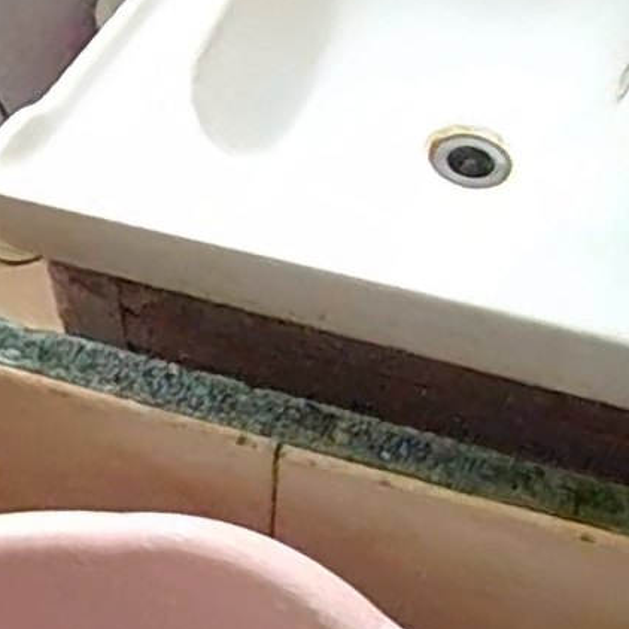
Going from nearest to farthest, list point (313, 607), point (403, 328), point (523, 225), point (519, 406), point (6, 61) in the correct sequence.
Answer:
point (313, 607), point (403, 328), point (519, 406), point (523, 225), point (6, 61)

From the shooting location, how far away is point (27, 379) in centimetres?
43.4

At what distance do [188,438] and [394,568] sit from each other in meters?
0.132

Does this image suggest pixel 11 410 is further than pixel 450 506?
Yes

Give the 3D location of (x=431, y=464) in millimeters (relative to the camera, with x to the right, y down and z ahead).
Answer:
(53, 68, 419)

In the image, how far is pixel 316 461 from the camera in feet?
1.374

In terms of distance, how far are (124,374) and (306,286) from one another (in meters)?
0.096

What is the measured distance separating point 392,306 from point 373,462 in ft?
0.239

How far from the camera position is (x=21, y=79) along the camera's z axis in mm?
1282

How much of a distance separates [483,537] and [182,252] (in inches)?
7.68

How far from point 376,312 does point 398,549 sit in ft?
0.395

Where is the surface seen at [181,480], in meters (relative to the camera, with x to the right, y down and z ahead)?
(-0.066, 0.082, 0.459)

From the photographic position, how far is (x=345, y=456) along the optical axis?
418mm

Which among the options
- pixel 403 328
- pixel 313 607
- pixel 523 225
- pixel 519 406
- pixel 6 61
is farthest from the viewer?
pixel 6 61

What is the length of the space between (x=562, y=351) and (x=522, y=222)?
30.9 cm

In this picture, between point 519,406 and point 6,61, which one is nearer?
point 519,406

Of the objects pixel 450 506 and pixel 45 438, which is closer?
pixel 450 506

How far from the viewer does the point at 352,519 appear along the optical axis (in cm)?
44.7

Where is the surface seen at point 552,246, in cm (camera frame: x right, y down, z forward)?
(18.1, -5.2, 69.5)

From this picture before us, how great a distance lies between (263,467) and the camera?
0.432 metres

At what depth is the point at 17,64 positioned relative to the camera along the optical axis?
4.225 feet

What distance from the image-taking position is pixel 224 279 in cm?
45.2

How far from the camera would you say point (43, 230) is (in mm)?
464
